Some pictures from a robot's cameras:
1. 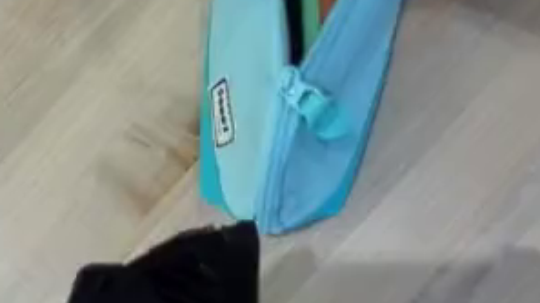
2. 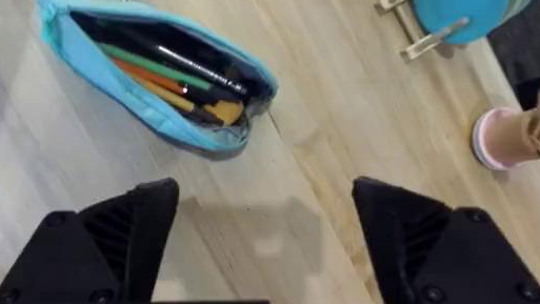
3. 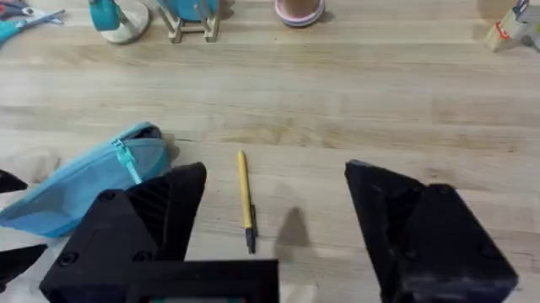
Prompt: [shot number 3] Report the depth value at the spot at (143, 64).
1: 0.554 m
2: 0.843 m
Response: 1

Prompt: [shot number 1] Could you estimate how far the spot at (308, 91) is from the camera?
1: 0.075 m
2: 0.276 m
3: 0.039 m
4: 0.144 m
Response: 2

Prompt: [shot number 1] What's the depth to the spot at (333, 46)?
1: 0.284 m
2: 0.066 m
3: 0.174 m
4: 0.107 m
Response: 1

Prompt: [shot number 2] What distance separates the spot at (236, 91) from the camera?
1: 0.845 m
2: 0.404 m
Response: 2

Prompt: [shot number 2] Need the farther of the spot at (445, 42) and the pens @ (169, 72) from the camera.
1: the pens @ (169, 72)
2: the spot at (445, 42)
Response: 2

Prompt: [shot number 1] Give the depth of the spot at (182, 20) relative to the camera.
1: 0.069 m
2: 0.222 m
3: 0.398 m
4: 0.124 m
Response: 3

